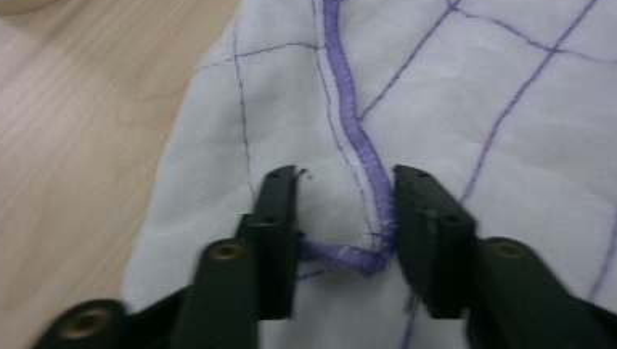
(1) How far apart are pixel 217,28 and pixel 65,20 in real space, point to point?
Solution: Around 7.8 cm, point to point.
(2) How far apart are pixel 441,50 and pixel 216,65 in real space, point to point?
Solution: Around 9.1 cm, point to point.
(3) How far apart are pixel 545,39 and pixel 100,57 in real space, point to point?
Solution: Around 19.1 cm, point to point.
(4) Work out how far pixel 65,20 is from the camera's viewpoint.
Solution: Close to 17.0 cm.
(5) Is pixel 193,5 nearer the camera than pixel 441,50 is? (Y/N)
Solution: N
